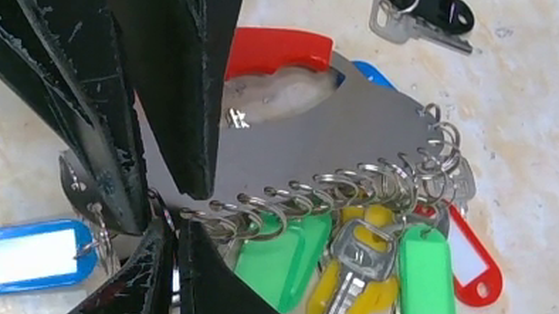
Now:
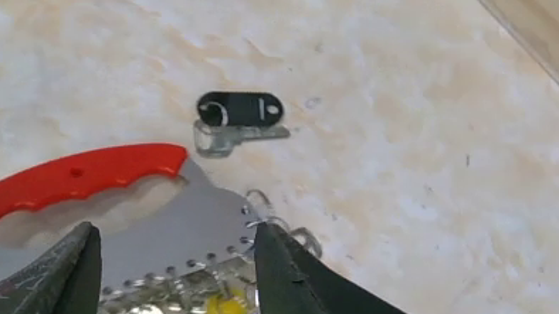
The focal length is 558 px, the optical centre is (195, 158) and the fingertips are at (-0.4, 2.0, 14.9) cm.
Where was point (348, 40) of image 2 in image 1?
out of view
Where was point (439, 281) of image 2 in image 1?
out of view
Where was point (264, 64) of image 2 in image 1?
out of view
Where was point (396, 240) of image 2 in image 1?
[549, 208]
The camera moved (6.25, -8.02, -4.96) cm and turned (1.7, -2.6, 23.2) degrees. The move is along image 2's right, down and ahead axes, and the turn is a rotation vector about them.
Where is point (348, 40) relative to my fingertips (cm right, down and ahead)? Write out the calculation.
In image 1: out of view, so can't triangulate
Depth by eye ≈ 33.6 cm
Right of the camera = (x − centre x) × depth / focal length = (348 − 195) × 33.6 / 558 = 9.2 cm
Down from the camera = (y − centre y) × depth / focal length = (40 − 158) × 33.6 / 558 = -7.1 cm
From the fingertips = (right, down, depth) − fingertips = (9.2, -7.1, 33.6) − (-0.4, 2.0, 14.9) = (9.6, -9.1, 18.7) cm
Between the fingers? no
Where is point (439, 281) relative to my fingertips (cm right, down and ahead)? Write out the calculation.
In image 1: out of view, so can't triangulate
Depth by eye ≈ 28.3 cm
Right of the camera = (x − centre x) × depth / focal length = (439 − 195) × 28.3 / 558 = 12.4 cm
Down from the camera = (y − centre y) × depth / focal length = (281 − 158) × 28.3 / 558 = 6.2 cm
From the fingertips = (right, down, depth) − fingertips = (12.4, 6.2, 28.3) − (-0.4, 2.0, 14.9) = (12.8, 4.2, 13.4) cm
Between the fingers? no
